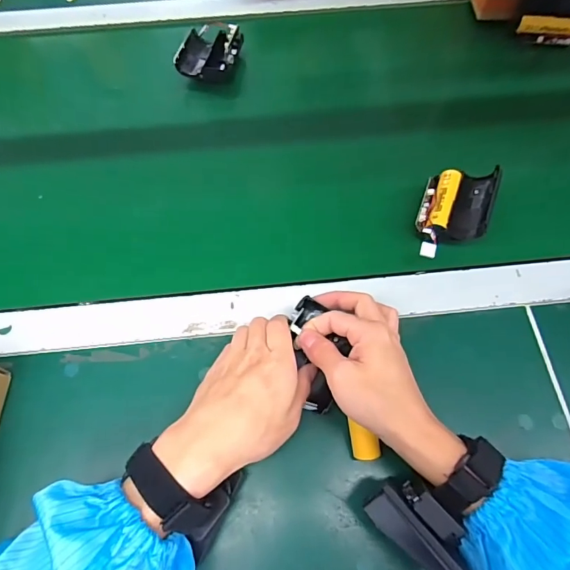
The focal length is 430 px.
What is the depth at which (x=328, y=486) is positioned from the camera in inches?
13.42

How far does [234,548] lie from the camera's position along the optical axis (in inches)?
12.78

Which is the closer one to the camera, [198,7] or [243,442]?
[243,442]

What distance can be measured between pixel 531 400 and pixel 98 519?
0.348 m

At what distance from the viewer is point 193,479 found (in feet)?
0.867

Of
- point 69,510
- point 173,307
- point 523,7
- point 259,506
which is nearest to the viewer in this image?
point 69,510

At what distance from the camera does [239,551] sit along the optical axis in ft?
1.063

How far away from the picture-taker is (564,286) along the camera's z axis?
41.7 centimetres

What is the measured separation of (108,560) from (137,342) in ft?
0.623

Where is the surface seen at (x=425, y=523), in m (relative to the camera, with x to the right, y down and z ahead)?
(0.089, 0.152, 0.274)

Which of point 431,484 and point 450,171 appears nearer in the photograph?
point 431,484

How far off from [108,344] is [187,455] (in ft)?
0.550

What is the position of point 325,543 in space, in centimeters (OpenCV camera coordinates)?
(3.0, 19.8, 32.7)

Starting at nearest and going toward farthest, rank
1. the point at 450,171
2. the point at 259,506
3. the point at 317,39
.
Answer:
1. the point at 259,506
2. the point at 450,171
3. the point at 317,39

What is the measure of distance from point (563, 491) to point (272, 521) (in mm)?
201

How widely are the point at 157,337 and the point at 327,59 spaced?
2.014 ft

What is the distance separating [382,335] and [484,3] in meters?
0.500

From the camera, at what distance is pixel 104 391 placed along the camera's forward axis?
1.217 ft

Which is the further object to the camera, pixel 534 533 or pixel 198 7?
pixel 198 7

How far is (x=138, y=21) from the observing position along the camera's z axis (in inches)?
22.85

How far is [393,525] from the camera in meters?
0.286

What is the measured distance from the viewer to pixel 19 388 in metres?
0.369

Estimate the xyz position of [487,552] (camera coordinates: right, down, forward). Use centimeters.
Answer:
(12.9, 17.1, 27.7)
